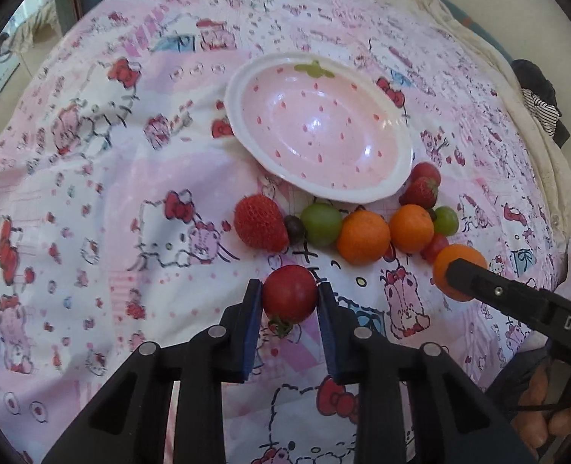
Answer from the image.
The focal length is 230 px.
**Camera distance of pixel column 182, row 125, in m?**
around 0.178 metres

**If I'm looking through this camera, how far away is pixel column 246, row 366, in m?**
around 0.068 metres

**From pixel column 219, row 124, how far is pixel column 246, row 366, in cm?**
around 18.6 centimetres

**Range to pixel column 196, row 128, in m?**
around 0.179 metres

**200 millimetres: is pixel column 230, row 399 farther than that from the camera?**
no

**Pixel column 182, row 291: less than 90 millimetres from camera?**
no

